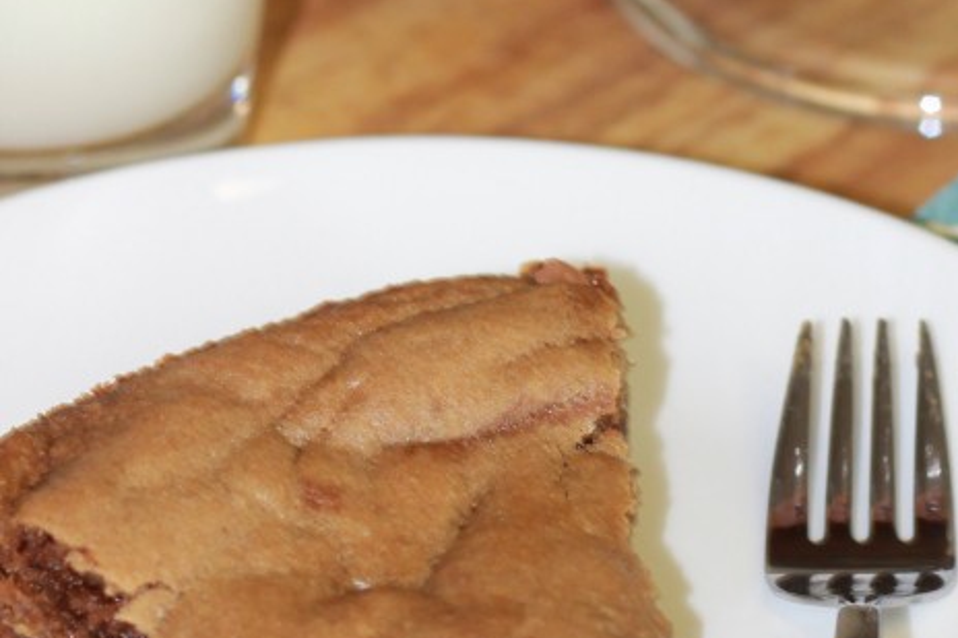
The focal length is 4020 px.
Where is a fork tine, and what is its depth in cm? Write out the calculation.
Position in the image: (934, 459)
Endpoints: (925, 323), (942, 566)
Apparent size = sqrt((942 - 925)**2 + (566 - 323)**2) = 244 px
Actual size ~ 3.8 cm
Distance from the camera = focal length * actual size / apparent size = 4020 * 3.8 / 244 = 62.6 cm
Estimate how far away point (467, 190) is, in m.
0.692
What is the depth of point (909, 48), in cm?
80.9
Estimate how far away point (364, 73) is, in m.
0.796
